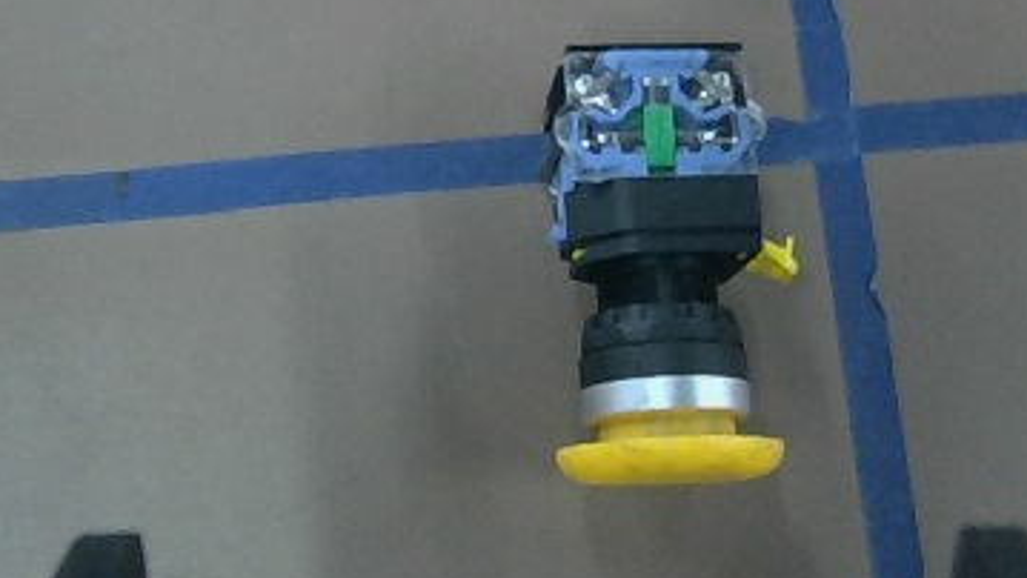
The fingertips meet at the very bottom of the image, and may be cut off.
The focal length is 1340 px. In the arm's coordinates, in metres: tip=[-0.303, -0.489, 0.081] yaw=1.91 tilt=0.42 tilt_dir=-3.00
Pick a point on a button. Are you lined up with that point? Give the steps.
Button: at (656, 281)
Going straight down, the gripper lands at: (484, 558)
Gap right in the image ≈ 0.028 m
Gap up in the image ≈ 0.046 m
Image right, in the arm's axes = (cos(yaw), sin(yaw)) = (cos(1.91), sin(1.91)) = (-0.333, 0.943)
Image up, in the arm's axes = (-sin(yaw), cos(yaw)) = (-0.943, -0.333)
Move = gap right * image right + gap up * image up = 0.028 * (-0.333, 0.943) + 0.046 * (-0.943, -0.333) = (-0.053, 0.011) m
Target = tip + move = (-0.303, -0.489) + (-0.053, 0.011) = (-0.356, -0.478) m
Length of the move = sqrt((-0.053)^2 + 0.011^2) = 0.054 m
Lined up (within 0.02 m)? 0.054 >= 0.02, so no
